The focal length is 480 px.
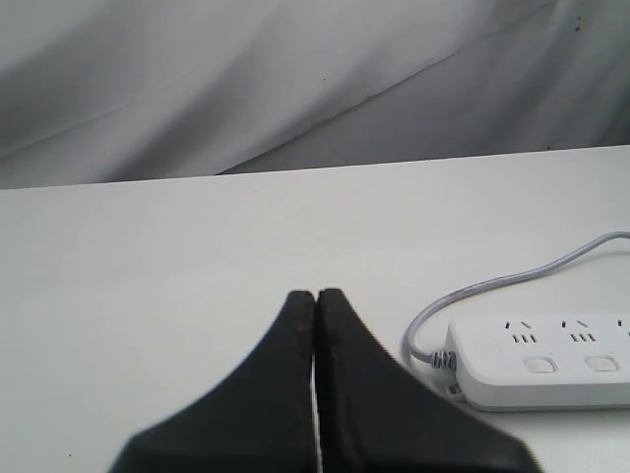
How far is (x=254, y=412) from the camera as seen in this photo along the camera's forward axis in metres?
0.066

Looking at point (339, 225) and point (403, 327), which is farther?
point (339, 225)

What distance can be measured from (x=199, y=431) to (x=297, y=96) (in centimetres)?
91.7

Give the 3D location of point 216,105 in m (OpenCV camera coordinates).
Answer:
(-0.183, -0.204, 0.913)

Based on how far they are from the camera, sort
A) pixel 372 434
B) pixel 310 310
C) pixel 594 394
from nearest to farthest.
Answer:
1. pixel 372 434
2. pixel 310 310
3. pixel 594 394

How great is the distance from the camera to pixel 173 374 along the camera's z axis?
1.224 feet

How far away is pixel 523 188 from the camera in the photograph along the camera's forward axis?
638 millimetres

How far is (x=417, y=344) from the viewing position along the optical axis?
0.393 m

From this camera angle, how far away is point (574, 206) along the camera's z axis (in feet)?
1.938

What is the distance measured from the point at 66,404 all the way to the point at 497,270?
389mm

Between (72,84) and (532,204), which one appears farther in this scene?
(72,84)

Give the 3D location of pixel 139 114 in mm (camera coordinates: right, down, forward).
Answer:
(-318, -183, 892)

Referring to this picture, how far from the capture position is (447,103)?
1.016 metres

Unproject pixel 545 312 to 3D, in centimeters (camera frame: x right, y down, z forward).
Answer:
(19.9, 8.4, 41.8)

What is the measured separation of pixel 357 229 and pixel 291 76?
0.463 metres

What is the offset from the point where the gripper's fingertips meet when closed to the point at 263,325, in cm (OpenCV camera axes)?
(-4.5, 6.4, 29.9)

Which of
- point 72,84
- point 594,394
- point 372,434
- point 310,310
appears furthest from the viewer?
point 72,84

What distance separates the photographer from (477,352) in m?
0.323

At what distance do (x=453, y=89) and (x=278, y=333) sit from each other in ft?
3.274

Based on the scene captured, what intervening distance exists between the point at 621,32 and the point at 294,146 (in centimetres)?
71.3

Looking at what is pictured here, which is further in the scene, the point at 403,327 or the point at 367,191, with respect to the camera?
the point at 367,191

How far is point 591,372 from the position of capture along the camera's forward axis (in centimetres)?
31.3

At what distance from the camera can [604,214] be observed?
57.0 cm

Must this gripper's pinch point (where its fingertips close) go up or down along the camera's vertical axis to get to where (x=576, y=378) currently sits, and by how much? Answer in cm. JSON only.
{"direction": "down", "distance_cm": 7.3}

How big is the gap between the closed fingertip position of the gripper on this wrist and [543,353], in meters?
0.258

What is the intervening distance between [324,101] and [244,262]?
1.752ft

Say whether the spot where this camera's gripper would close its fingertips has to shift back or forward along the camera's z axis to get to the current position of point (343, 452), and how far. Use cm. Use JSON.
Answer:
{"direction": "back", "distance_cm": 5.5}
